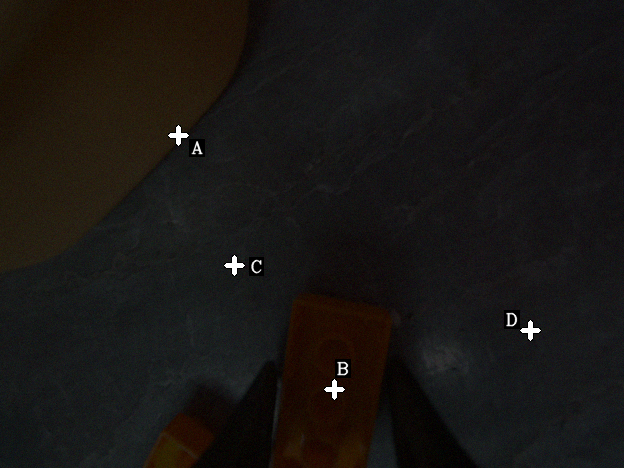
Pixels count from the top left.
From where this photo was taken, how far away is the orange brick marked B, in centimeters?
8.0 centimeters, roughly.
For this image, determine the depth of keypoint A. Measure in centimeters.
9.0 centimeters.
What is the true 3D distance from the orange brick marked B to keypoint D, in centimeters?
The distance is about 7.1 centimeters.
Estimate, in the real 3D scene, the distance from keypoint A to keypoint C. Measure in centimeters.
4.6 centimeters
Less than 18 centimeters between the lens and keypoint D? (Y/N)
Y
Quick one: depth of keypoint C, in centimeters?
Its depth is about 10.3 centimeters.
